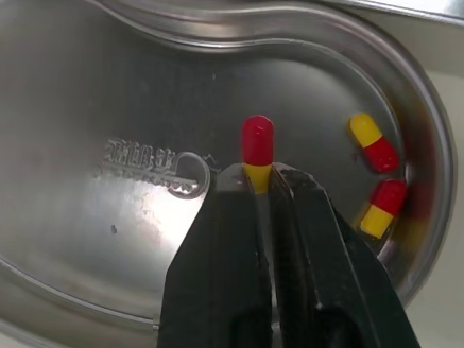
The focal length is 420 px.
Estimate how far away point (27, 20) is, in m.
0.149
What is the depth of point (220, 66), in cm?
14.1
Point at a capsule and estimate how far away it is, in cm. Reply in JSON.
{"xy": [377, 150], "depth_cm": 13.0}
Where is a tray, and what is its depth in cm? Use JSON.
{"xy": [66, 102], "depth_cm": 15.0}
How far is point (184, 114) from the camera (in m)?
0.144
